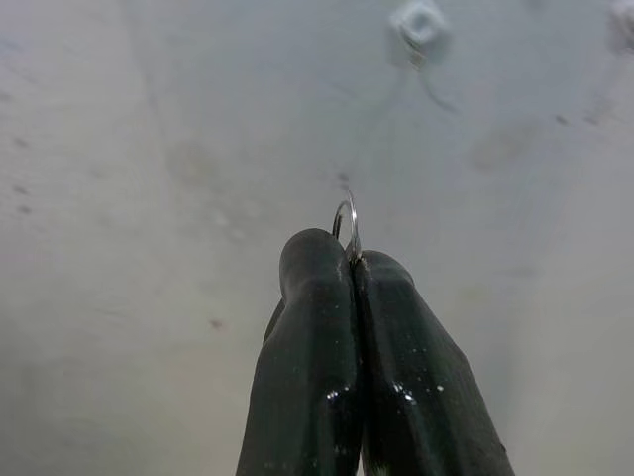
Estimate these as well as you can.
What is the depth value of the point at (454, 174) (cm)? Just the number.
44.0

Which is closest to the camera between the point at (126, 156) and the point at (320, 305)?
point at (320, 305)

What is the distance between the point at (320, 305) and the point at (444, 36), measured point to point (cm)? Just the number.
38.6

Looking at this photo, what's the depth of the point at (190, 65) (cm)? Just the number.
38.4

the depth at the point at (444, 36) (cm)? Just the number.
38.0

